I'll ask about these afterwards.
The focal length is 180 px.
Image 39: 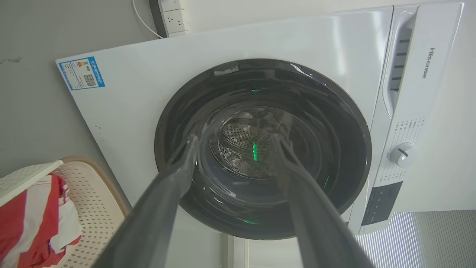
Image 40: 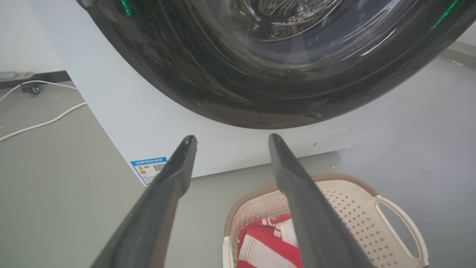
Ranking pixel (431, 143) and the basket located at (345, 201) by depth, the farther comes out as pixel (431, 143).
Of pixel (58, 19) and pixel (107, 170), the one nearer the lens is pixel (58, 19).
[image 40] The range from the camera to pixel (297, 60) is 29.0 centimetres.
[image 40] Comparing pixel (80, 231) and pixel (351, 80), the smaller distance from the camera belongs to pixel (351, 80).
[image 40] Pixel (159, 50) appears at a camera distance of 19.5 centimetres.
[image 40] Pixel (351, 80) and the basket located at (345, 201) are 25.2 centimetres apart.
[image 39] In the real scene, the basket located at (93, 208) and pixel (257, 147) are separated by 43.7 centimetres, point to point.
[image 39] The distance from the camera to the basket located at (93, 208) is 43.1 centimetres.
